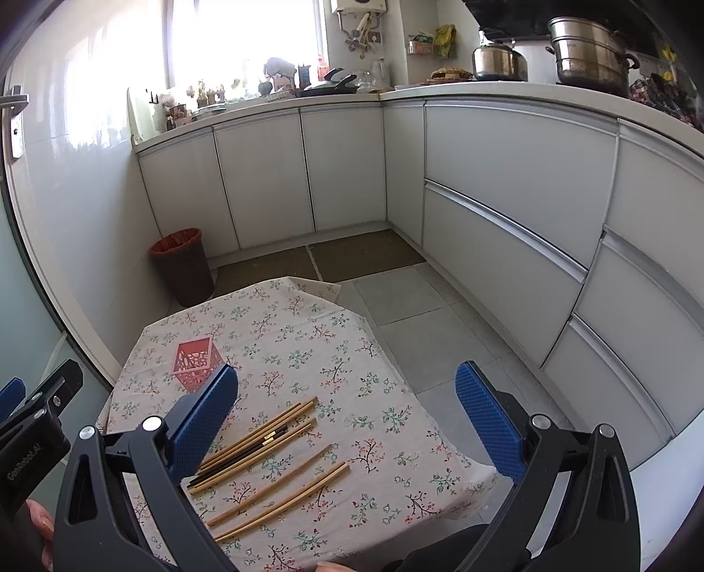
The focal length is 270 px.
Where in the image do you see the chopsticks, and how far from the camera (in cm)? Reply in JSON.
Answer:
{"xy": [263, 442], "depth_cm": 36.3}

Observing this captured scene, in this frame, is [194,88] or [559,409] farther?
[194,88]

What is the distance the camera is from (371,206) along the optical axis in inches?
55.00

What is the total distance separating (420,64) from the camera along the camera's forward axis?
3.732 ft

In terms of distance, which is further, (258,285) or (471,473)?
(258,285)

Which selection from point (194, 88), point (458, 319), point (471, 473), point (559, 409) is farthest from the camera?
point (194, 88)

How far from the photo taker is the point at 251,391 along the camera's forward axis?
1.478ft

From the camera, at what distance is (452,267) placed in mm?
967

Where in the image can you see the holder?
(196, 361)

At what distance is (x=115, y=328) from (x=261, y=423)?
0.671 m

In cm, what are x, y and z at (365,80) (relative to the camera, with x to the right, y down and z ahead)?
(10.9, -126.1, 125.8)

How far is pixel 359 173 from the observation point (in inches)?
49.88

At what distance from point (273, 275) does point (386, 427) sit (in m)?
0.998

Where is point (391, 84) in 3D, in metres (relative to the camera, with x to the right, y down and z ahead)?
(0.283, -1.322, 1.349)

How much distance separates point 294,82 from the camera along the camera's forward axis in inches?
49.76

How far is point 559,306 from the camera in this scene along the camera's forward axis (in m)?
0.506

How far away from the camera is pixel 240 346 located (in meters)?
0.543

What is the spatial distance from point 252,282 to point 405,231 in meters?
0.771

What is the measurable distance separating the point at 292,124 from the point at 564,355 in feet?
4.332
